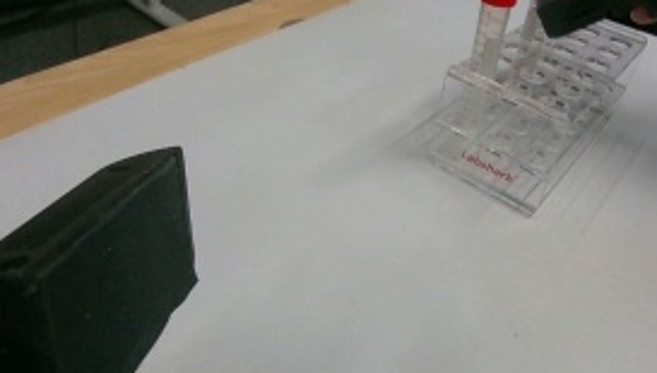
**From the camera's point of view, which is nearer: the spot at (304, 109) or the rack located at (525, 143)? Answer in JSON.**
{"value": "rack located at (525, 143)"}

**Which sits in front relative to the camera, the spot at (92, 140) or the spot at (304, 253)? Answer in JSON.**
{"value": "spot at (304, 253)"}

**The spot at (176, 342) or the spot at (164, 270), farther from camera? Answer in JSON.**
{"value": "spot at (176, 342)"}

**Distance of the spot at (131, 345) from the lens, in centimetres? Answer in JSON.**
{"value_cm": 7.9}

